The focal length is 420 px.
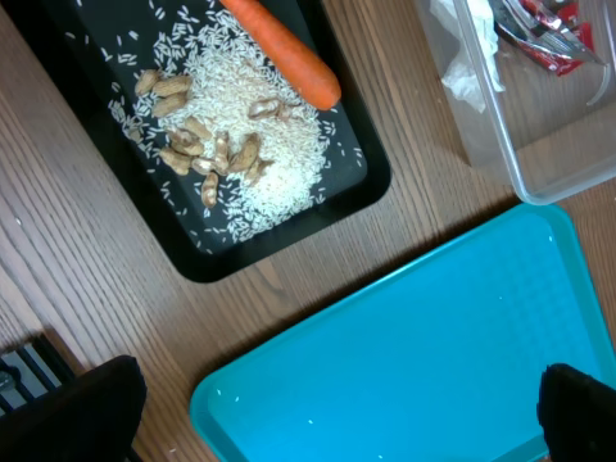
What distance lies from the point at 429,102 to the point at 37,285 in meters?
0.364

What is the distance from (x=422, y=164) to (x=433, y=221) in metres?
0.054

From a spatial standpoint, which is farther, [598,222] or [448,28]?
[598,222]

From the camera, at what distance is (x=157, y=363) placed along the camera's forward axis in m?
0.396

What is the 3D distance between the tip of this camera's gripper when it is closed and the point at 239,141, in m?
0.270

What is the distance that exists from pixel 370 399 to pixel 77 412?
395 mm

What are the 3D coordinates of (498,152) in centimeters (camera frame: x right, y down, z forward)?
(14.5, -6.0, 30.5)

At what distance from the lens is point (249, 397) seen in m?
0.414

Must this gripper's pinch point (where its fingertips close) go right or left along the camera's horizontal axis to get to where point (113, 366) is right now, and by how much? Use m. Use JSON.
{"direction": "left", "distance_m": 0.047}

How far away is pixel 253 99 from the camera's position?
0.331 meters

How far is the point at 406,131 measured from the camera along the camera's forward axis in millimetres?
356

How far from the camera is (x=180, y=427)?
0.417 meters

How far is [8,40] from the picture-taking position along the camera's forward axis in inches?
12.28

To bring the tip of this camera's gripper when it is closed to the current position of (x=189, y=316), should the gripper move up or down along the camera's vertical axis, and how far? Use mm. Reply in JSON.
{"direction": "down", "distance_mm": 43}

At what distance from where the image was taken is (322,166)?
355 mm

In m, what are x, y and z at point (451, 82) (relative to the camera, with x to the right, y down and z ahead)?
(0.118, -0.122, 0.335)

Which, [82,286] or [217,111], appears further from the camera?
[82,286]

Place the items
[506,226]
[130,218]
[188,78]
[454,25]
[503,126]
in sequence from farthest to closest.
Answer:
1. [506,226]
2. [130,218]
3. [188,78]
4. [454,25]
5. [503,126]

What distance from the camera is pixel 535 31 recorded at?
0.973ft

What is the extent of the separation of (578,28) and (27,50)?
16.23 inches

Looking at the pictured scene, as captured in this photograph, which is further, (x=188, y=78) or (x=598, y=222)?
(x=598, y=222)

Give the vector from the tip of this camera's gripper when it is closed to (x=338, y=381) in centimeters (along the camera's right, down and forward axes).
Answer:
(2.4, 11.8, 32.3)

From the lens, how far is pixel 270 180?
35.0 centimetres

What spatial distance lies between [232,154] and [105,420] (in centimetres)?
27.3

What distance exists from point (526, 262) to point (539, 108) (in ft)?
0.488

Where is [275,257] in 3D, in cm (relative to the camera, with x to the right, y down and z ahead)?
(-2.8, 2.4, 37.7)

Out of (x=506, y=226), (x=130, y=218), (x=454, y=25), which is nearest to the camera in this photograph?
(x=454, y=25)
